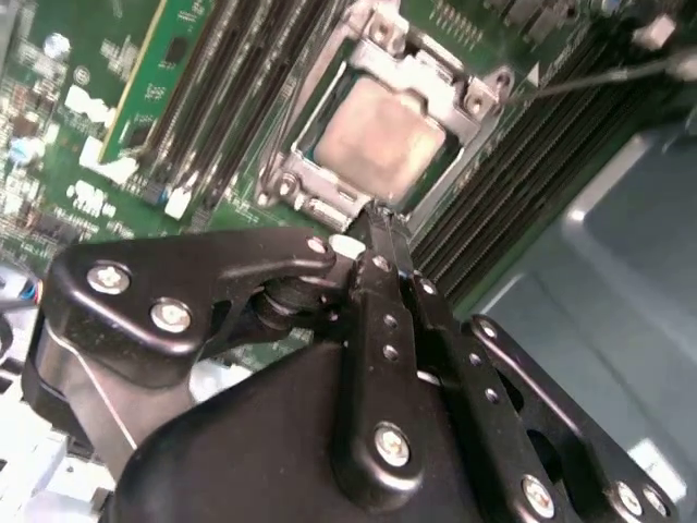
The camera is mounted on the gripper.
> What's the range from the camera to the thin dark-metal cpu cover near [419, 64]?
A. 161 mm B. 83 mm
A
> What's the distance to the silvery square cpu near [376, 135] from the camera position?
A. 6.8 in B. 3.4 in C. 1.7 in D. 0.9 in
A
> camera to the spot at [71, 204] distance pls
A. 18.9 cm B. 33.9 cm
A
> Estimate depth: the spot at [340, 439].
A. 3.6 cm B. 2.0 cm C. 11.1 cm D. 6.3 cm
D
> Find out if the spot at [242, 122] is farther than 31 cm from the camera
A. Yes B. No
B
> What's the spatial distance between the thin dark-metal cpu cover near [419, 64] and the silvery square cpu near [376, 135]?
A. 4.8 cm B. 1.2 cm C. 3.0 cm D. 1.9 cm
C
